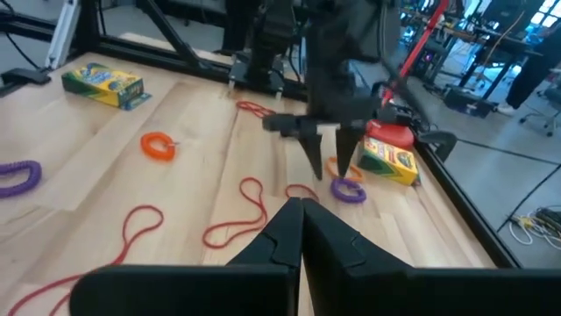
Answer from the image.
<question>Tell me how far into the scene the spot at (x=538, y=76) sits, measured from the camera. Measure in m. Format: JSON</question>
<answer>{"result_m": 3.45}</answer>
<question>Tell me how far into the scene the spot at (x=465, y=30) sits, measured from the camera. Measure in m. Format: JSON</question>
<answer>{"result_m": 3.66}</answer>
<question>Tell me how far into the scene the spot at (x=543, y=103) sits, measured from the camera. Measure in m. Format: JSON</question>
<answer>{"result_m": 3.87}</answer>
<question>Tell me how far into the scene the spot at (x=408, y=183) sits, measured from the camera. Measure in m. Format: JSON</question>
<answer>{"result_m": 0.49}</answer>
